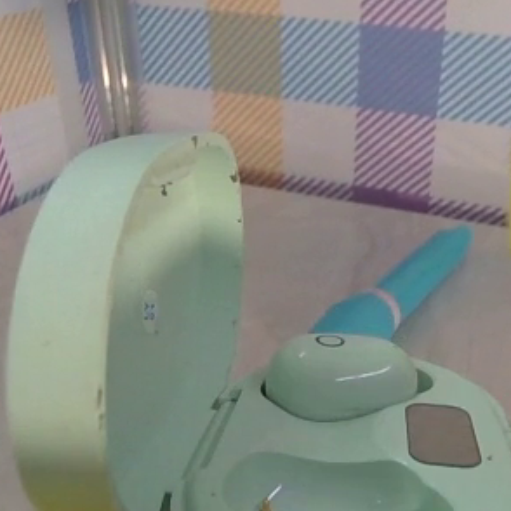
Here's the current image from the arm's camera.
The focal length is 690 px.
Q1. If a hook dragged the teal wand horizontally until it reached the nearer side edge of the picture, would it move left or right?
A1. Right.

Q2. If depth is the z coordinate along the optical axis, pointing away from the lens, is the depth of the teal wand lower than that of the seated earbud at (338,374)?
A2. No.

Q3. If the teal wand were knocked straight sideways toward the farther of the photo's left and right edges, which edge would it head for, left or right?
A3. Left.

